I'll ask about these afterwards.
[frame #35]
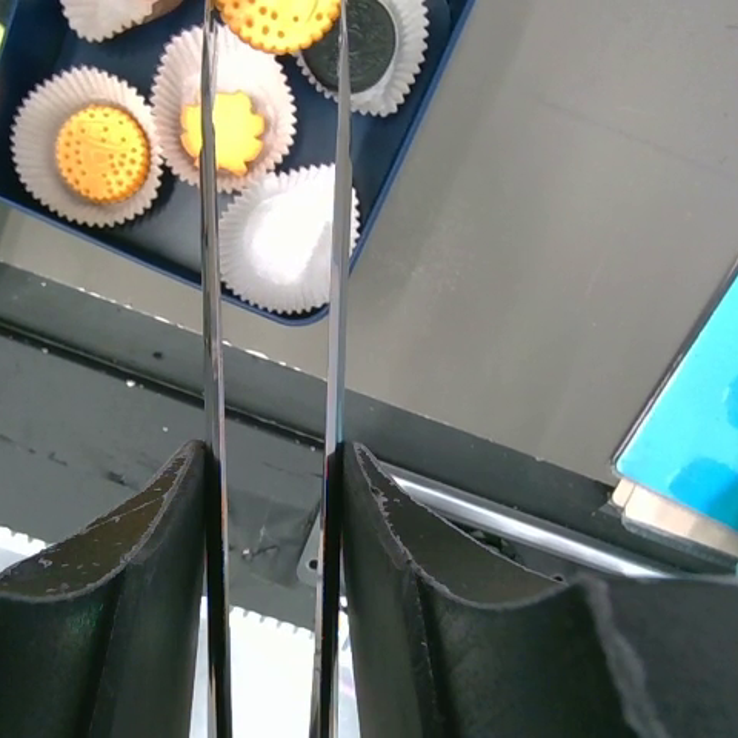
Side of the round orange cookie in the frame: left.
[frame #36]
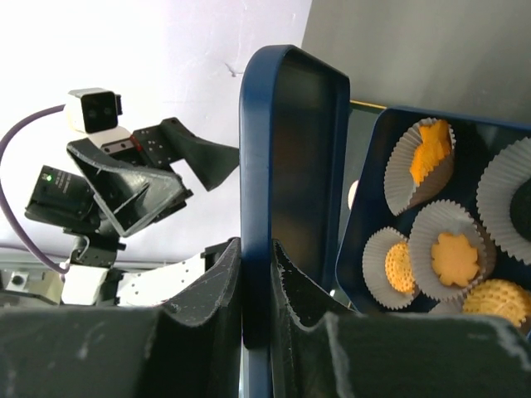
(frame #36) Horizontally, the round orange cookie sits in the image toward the right.
